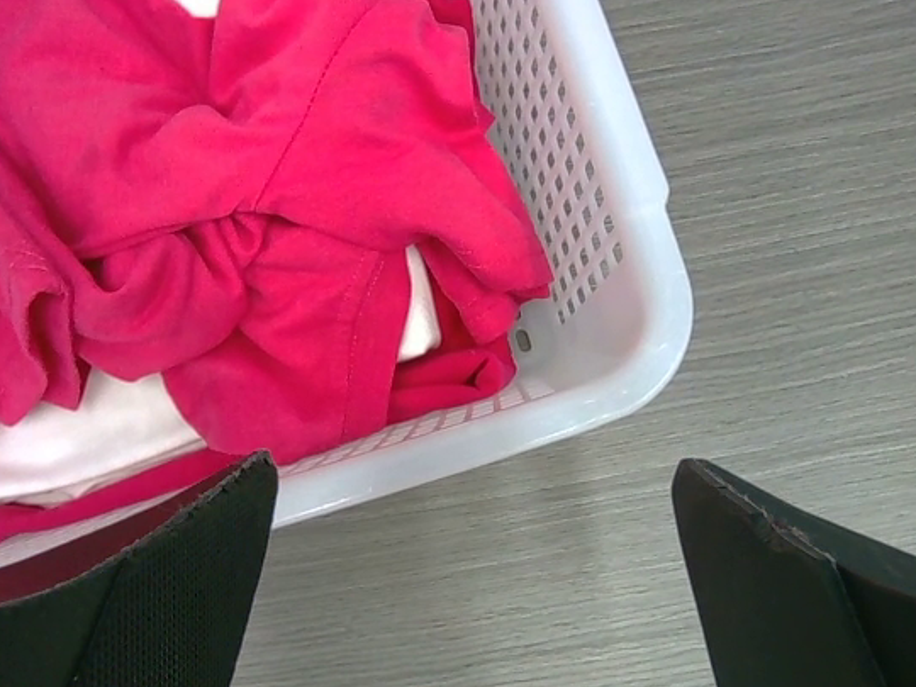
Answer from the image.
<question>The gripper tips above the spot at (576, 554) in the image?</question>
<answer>yes</answer>
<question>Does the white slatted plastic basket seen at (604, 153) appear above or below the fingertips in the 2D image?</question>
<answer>above</answer>
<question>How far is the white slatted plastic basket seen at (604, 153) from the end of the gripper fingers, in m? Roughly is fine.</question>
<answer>approx. 0.12 meters</answer>
